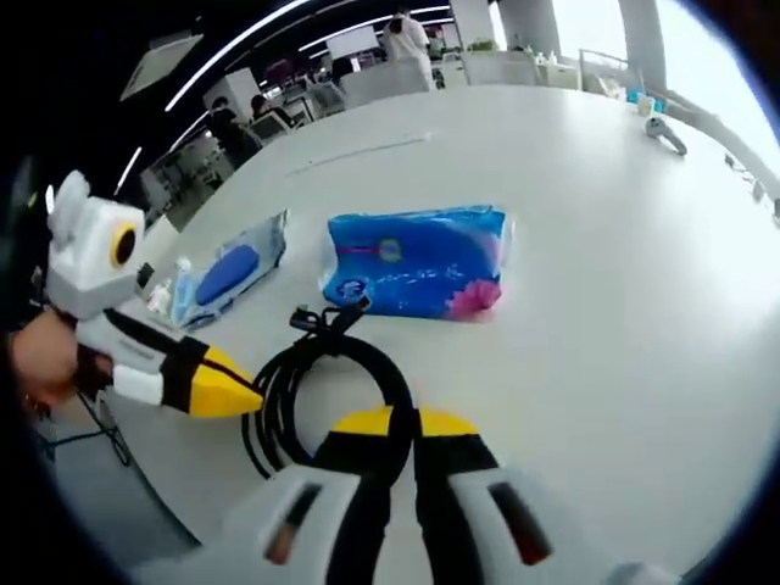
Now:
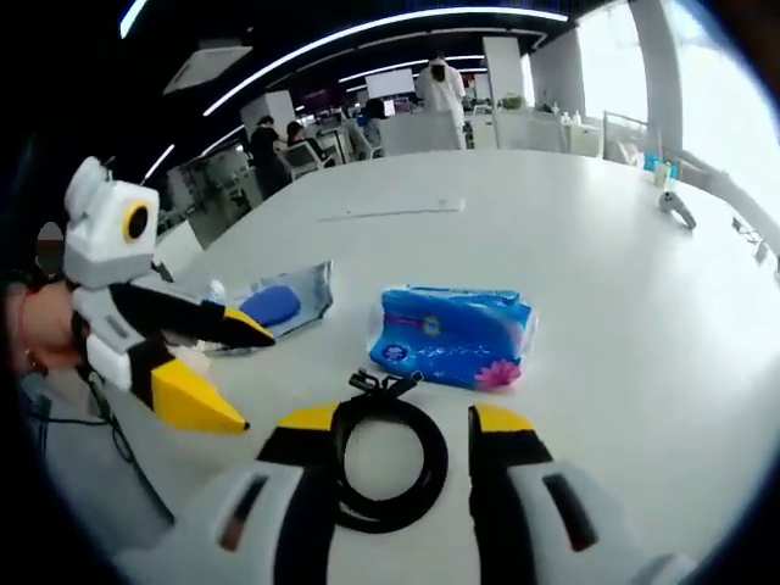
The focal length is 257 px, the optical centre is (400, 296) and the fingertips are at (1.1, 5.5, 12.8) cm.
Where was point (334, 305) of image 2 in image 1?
[288, 250]
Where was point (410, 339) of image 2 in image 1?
[367, 269]
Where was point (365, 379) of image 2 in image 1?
[306, 317]
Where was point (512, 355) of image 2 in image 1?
[489, 271]
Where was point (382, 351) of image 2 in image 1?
[336, 288]
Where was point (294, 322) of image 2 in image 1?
[252, 277]
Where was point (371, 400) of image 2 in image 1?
[317, 342]
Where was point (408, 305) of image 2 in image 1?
[360, 229]
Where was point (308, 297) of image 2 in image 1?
[266, 249]
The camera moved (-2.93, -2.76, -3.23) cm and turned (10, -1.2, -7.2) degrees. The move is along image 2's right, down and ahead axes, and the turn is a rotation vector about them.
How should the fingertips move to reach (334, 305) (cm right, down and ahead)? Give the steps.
Match in image 1: (288, 250)
Lens distortion: too large to triangulate
Depth ~ 29.9 cm
Right of the camera ~ -8.0 cm
Down from the camera ~ 1.1 cm
From the fingertips = (right, down, depth) - fingertips = (-8.0, 1.1, 29.9) - (1.1, 5.5, 12.8) = (-9.1, -4.4, 17.1) cm
If I closed now, would that point be between the fingertips? no
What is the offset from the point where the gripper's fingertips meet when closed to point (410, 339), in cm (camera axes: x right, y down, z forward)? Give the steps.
Match in image 1: (367, 269)
Lens distortion: small
Without the rotation = (367, 269) rotated by (-10, 1.2, 7.2) degrees = (373, 310)
Disparity in x = 373 - 410 = -37 px
Pixels from centre = 373 - 400 = -27 px
Depth = (focal length * move right - pixels from centre * move ahead) / disparity = (257 * (-2.93) - (-27) * (-3.23)) / (-37) = (-753.01 - 87.21) / (-37) = -840.22 / (-37) = 22.7 cm
Right of the camera = (x - centre x) * depth / focal length = (410 - 400) * 22.7 / 257 = 0.9 cm
Down from the camera = (y - centre y) * depth / focal length = (339 - 296) * 22.7 / 257 = 3.8 cm
From the fingertips = (right, down, depth) - fingertips = (0.9, 3.8, 22.7) - (1.1, 5.5, 12.8) = (-0.2, -1.7, 9.9) cm
If I closed now, would that point be between the fingertips? no
